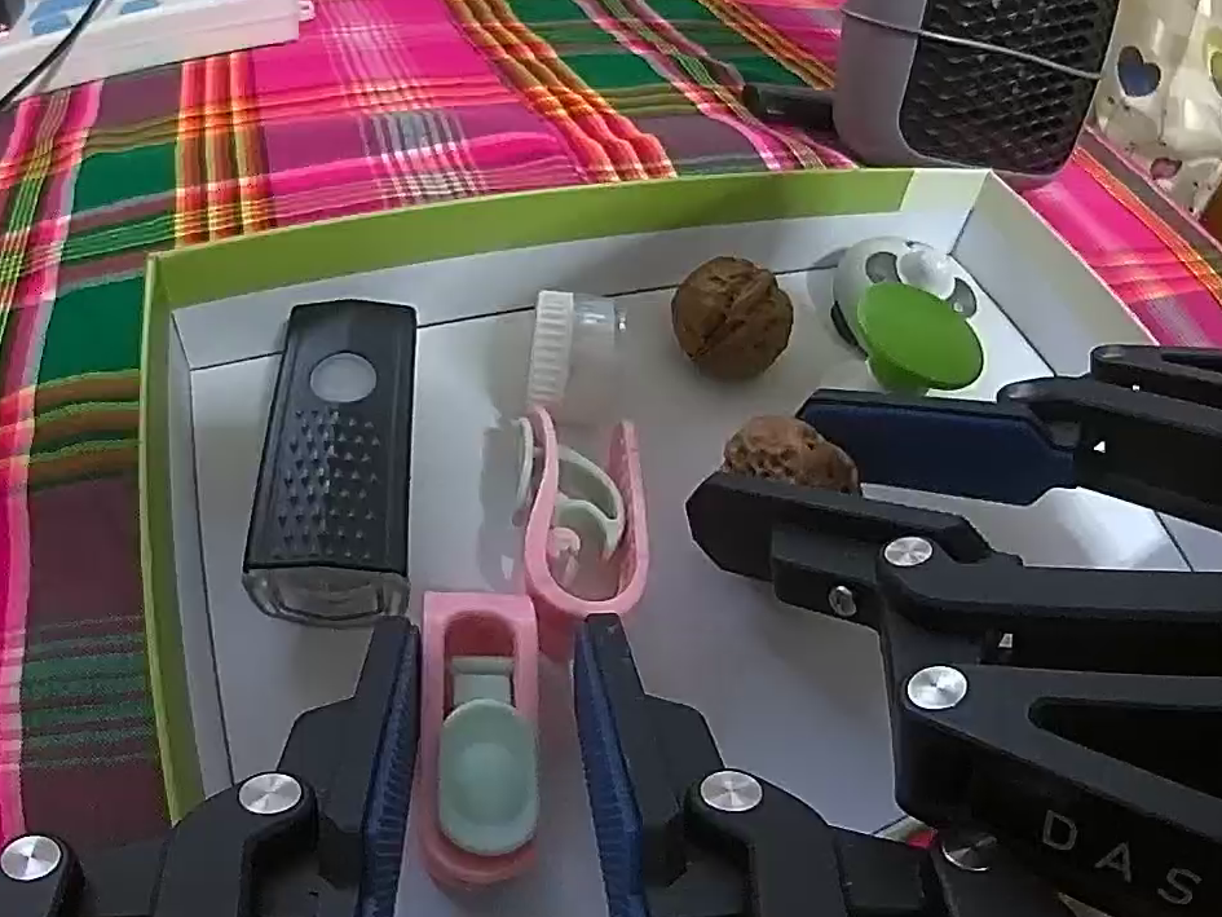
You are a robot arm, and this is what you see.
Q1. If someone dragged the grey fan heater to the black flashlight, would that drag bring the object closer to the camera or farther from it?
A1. Closer.

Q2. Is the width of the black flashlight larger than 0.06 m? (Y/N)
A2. N.

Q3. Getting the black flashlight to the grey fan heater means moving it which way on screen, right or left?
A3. Right.

